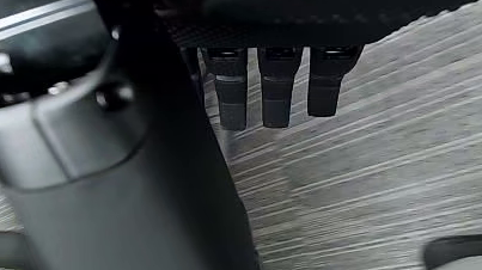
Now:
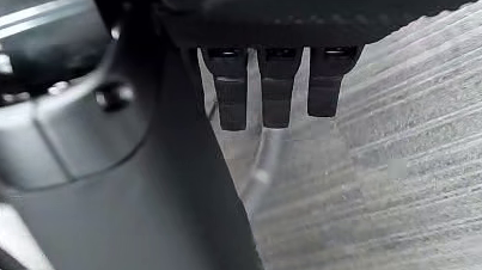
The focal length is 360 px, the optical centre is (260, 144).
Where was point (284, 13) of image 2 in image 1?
on the gripper
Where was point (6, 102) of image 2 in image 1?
on the gripper
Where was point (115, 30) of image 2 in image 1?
on the gripper
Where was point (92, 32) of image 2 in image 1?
on the gripper
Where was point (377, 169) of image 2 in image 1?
[316, 209]
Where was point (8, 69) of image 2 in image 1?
on the gripper
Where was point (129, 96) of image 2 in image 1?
on the gripper
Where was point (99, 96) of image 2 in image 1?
on the gripper
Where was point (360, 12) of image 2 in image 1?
on the gripper
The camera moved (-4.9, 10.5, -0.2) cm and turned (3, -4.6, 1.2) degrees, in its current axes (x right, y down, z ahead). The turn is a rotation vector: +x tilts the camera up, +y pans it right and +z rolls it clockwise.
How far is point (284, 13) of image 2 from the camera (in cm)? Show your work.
Same point in image 1: it moves with the camera, so can't triangulate
Depth by eye ≈ 5.9 cm
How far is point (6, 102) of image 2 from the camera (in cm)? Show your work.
Same point in image 1: it moves with the camera, so can't triangulate
Depth by eye ≈ 4.8 cm
